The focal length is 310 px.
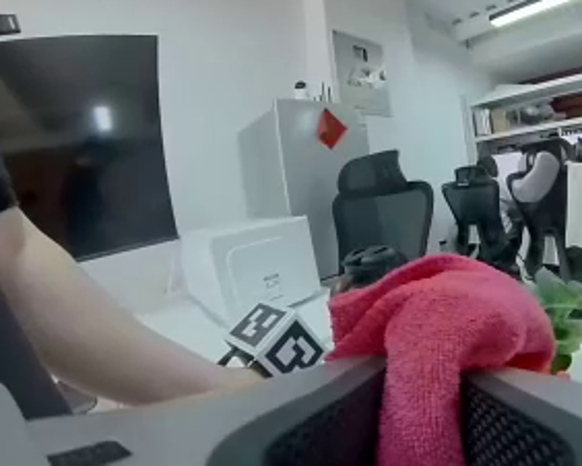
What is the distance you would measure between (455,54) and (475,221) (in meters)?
2.159

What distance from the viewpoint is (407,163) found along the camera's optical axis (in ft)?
7.454

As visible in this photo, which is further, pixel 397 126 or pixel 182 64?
pixel 397 126

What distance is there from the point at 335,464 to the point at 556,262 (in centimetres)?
169.4

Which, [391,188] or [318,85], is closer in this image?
[391,188]

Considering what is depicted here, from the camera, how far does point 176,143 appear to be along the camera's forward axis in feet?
5.484

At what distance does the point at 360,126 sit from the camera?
155.4 centimetres

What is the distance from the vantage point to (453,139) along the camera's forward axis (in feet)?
8.959

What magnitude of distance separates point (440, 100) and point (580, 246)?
2194mm

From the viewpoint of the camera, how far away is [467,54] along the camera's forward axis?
297.5cm

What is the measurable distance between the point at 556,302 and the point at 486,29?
380.2cm

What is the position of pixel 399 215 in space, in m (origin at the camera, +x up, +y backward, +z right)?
(0.068, -1.192, 0.421)

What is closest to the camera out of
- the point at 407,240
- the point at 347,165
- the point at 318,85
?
the point at 407,240

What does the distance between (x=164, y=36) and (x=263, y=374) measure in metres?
1.851

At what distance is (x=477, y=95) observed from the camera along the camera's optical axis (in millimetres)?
3041

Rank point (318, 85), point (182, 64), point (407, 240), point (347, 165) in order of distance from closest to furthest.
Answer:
point (407, 240) → point (347, 165) → point (182, 64) → point (318, 85)

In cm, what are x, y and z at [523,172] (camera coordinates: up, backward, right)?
(30.1, -122.0, 112.1)

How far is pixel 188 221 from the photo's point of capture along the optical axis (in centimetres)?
171.8

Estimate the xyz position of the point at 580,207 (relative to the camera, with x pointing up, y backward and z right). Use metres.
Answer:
(0.095, -0.952, 1.239)

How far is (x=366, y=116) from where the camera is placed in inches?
80.16

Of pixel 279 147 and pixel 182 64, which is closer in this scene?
pixel 279 147

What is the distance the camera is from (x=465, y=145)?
286.7 centimetres

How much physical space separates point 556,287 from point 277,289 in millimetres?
750
